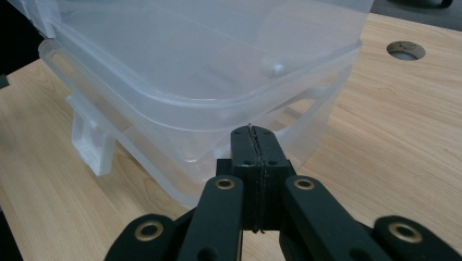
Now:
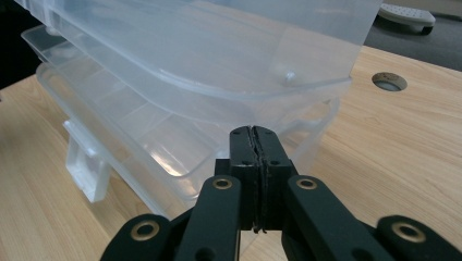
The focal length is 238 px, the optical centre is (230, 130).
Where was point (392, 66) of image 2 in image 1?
[409, 35]
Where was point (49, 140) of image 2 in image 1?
[57, 121]
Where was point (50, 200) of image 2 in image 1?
[60, 177]
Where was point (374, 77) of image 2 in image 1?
[389, 47]
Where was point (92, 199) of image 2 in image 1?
[98, 173]
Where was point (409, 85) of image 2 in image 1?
[427, 53]
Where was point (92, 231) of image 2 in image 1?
[101, 205]
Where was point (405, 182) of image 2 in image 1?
[422, 152]
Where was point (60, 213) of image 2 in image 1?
[70, 189]
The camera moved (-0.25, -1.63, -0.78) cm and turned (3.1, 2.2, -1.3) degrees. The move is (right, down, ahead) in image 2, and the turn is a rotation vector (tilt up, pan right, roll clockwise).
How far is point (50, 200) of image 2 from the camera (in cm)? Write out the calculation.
In image 1: (60, 177)
Lens distortion: small
Corrected for the turn = (60, 177) rotated by (-3.1, -2.2, 1.3) degrees = (42, 188)
Shift in y = 188 - 200 = -12 px
Pixels from centre = 188 - 130 = 58 px
Depth = (focal length * move down - pixels from centre * move ahead) / shift = (238 * (-1.63) - 58 * (-0.78)) / (-12) = (-387.94 - (-45.24)) / (-12) = -342.7 / (-12) = 28.6 cm
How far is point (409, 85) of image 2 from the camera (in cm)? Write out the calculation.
In image 1: (427, 53)
Lens distortion: small
Corrected for the turn = (427, 53) rotated by (-3.1, -2.2, 1.3) degrees = (411, 73)
Shift in y = 73 - 85 = -12 px
Pixels from centre = 73 - 130 = -57 px
Depth = (focal length * move down - pixels from centre * move ahead) / shift = (238 * (-1.63) - (-57) * (-0.78)) / (-12) = (-387.94 - 44.46) / (-12) = -432.4 / (-12) = 36.0 cm
